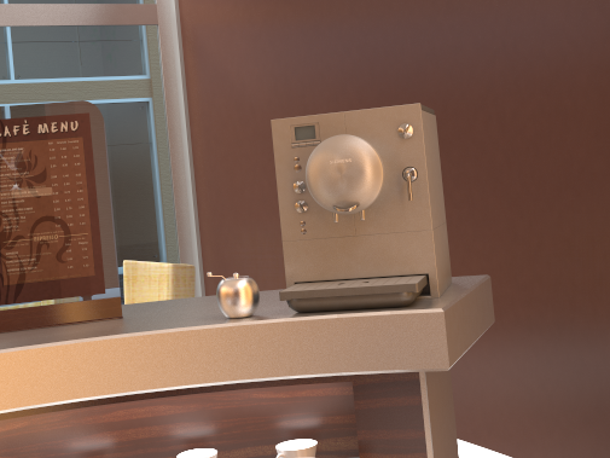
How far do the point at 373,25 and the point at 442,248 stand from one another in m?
3.42

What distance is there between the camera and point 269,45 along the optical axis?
6.23 meters

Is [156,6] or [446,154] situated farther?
[156,6]

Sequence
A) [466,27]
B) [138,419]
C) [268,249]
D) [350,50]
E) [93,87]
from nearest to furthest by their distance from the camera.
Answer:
[138,419] → [466,27] → [350,50] → [268,249] → [93,87]

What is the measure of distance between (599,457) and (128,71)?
4234 mm

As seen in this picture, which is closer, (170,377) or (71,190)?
(170,377)

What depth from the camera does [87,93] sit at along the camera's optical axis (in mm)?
6935

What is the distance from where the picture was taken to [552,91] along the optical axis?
13.3 ft

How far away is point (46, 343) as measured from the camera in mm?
1722

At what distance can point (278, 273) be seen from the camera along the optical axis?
21.1ft

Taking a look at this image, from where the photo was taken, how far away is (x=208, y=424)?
1.97m

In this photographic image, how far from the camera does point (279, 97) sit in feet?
20.3

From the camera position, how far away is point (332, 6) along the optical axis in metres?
5.60

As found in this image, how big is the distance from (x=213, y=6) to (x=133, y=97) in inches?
33.4

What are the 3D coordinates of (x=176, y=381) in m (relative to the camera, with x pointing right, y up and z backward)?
(-0.21, -0.25, -1.78)

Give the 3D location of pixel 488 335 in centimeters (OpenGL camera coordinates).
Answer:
(78, -45, -468)

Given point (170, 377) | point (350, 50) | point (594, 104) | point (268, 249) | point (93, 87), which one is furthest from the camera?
point (93, 87)

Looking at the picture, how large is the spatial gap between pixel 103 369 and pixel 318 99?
13.8 feet

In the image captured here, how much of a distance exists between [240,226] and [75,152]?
15.7ft

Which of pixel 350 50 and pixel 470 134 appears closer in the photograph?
pixel 470 134

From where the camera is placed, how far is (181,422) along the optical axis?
6.43 feet

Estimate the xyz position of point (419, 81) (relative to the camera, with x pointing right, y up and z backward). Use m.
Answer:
(0.53, 0.68, -4.96)

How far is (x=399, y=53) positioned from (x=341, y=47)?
0.55m
